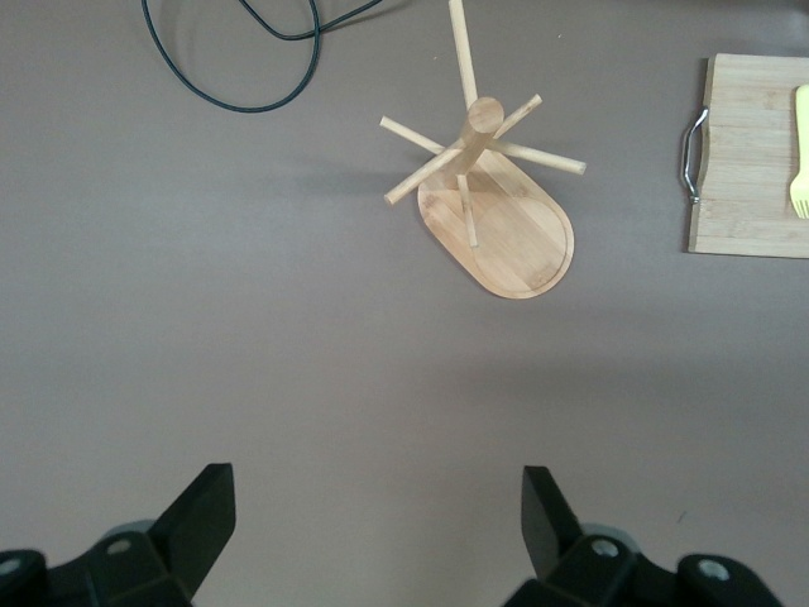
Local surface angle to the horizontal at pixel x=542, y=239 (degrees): 0
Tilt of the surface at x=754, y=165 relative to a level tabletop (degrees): 0
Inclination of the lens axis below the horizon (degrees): 85
